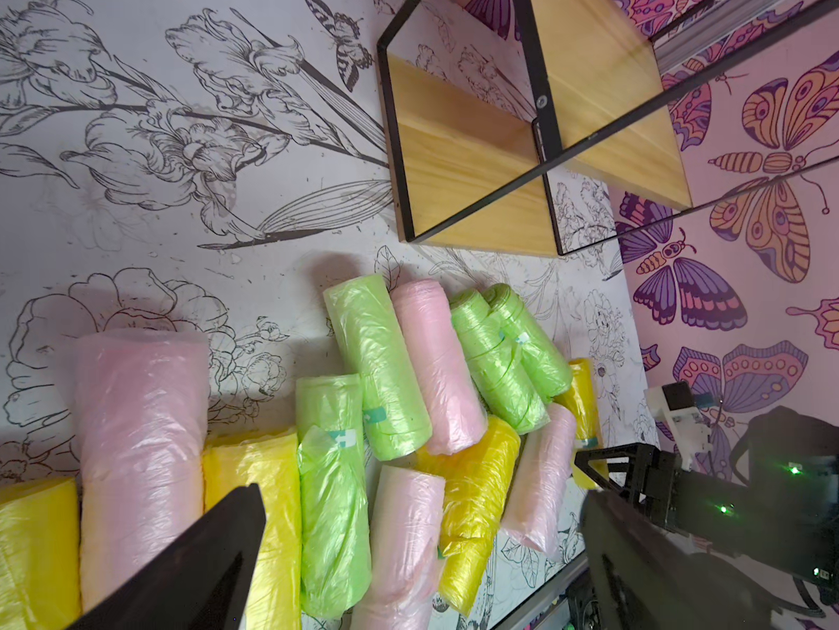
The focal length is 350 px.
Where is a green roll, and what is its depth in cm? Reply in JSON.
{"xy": [359, 307], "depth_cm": 26.4}
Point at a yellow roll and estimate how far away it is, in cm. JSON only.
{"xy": [10, 530], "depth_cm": 14.2}
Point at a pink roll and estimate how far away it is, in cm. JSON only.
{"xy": [419, 298], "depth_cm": 30.4}
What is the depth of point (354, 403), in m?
0.238
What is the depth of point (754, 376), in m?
0.589
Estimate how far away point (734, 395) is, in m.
0.608
